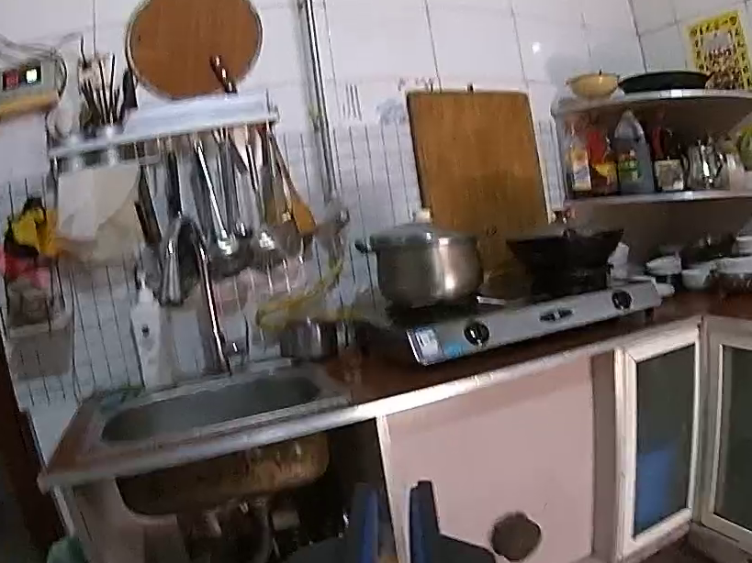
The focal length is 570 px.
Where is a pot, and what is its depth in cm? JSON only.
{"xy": [424, 263], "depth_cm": 121.4}
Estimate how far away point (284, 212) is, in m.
1.40
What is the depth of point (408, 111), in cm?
155.4
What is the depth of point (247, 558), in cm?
132.1
